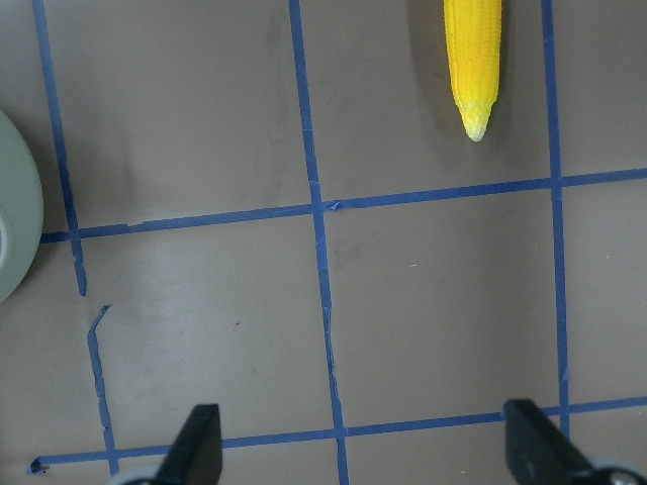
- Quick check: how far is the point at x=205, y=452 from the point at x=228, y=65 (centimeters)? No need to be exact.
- About 39 centimeters apart.
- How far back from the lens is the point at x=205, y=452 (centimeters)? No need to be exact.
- Maybe 13 centimeters.
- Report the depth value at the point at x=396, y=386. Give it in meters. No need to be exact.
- Estimated at 0.49 meters.
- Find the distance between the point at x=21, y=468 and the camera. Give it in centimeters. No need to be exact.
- Looks like 50 centimeters.
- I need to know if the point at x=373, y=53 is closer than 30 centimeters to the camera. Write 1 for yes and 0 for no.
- 0
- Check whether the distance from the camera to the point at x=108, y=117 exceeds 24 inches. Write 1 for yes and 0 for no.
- 0
